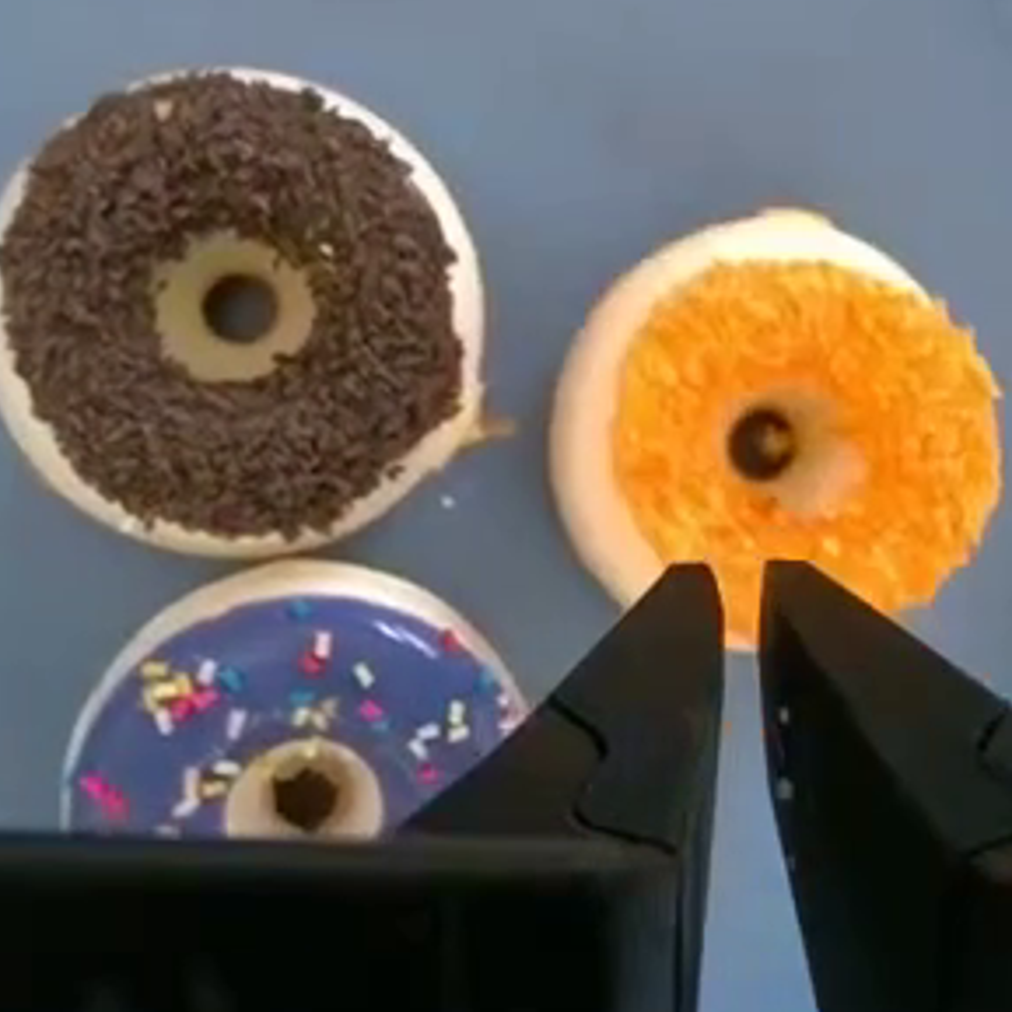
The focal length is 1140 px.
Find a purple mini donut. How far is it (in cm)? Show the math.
Location: (306, 691)
Edge pixels: (92, 698), (520, 698)
Size in pixels = 520 − 92 = 428 px
Real size ≈ 3.9 cm
Distance from the camera = focal length × real size / size in pixels = 1140 × 3.9 / 428 = 10.4 cm
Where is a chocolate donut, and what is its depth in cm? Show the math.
Location: (229, 285)
Edge pixels: (229, 71), (229, 555)
Size in pixels = 555 − 71 = 484 px
Real size ≈ 4.7 cm
Distance from the camera = focal length × real size / size in pixels = 1140 × 4.7 / 484 = 11.1 cm
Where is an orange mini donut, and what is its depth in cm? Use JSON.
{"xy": [775, 404], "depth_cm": 11.8}
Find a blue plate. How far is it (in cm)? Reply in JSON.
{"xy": [908, 1], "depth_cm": 13.2}
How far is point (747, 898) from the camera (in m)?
0.137
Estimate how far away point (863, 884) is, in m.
0.074
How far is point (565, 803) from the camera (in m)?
0.062
